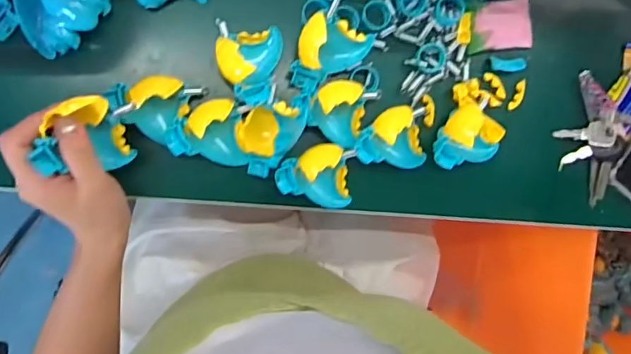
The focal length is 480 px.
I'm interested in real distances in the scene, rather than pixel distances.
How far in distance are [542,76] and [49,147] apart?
0.437 metres

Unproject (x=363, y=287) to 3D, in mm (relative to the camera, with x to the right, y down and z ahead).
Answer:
(61, 139, 602)

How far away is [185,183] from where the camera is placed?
0.459m

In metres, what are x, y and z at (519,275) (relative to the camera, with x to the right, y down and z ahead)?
(0.263, 0.127, 0.618)

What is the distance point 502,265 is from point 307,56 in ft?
1.391

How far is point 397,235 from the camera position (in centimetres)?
63.6

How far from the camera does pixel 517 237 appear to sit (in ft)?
2.076

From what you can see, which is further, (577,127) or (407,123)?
(577,127)

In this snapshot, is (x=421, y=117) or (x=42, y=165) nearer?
(x=42, y=165)

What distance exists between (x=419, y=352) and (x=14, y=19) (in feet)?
1.306

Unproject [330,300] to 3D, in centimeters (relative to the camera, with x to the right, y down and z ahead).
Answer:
(1.0, 8.1, 31.6)

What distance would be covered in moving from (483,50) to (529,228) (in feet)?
0.899

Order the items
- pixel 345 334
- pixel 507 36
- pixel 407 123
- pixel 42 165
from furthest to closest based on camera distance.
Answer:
pixel 507 36, pixel 407 123, pixel 42 165, pixel 345 334

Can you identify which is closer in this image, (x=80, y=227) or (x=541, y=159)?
(x=80, y=227)

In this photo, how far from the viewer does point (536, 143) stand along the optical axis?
0.471 meters

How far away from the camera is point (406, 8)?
44.1 centimetres

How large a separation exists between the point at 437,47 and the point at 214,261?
13.96 inches

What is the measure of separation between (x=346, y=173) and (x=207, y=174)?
0.134 metres

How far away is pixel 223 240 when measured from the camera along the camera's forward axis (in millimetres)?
588

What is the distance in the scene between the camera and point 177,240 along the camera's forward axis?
573mm

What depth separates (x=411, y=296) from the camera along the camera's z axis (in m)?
0.616

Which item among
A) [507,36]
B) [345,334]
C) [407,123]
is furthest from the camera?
[507,36]

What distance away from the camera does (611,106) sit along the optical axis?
1.542 feet
